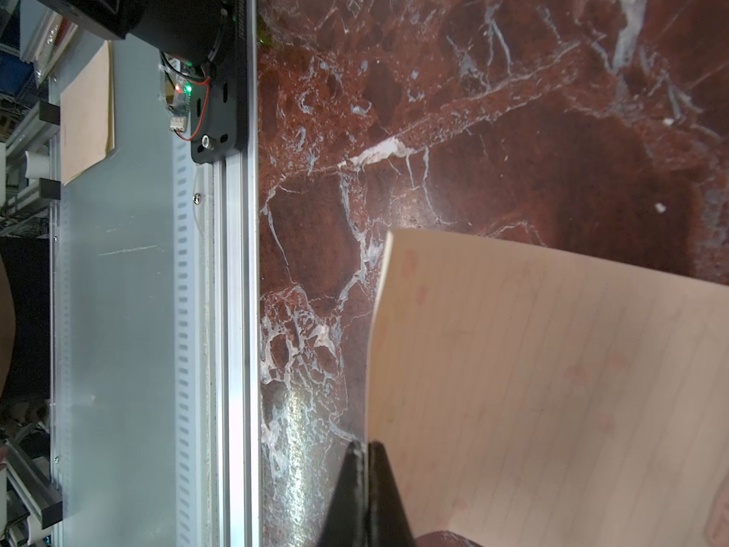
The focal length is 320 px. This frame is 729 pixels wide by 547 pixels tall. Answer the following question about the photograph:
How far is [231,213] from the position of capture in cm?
27.2

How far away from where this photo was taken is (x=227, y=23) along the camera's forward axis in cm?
25.4

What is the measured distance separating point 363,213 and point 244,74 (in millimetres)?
162

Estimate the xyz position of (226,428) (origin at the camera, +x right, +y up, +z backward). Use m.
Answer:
(-0.121, -0.127, -0.277)

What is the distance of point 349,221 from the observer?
205 mm

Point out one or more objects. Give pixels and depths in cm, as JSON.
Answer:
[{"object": "paper", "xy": [605, 381], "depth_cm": 13.0}]

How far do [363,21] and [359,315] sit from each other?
0.173m

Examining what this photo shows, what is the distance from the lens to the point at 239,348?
26.6cm

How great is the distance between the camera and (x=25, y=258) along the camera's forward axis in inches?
25.49

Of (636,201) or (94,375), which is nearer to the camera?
(636,201)

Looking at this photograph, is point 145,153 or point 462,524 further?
point 145,153

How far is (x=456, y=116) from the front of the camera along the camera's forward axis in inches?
6.60

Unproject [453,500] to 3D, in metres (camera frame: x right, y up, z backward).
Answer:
(0.046, -0.108, -0.162)

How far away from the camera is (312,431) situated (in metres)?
0.222

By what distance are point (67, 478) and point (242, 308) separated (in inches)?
21.24

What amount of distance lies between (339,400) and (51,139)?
0.706 meters

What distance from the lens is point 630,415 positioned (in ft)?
0.412

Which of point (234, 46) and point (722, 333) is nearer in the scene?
point (722, 333)
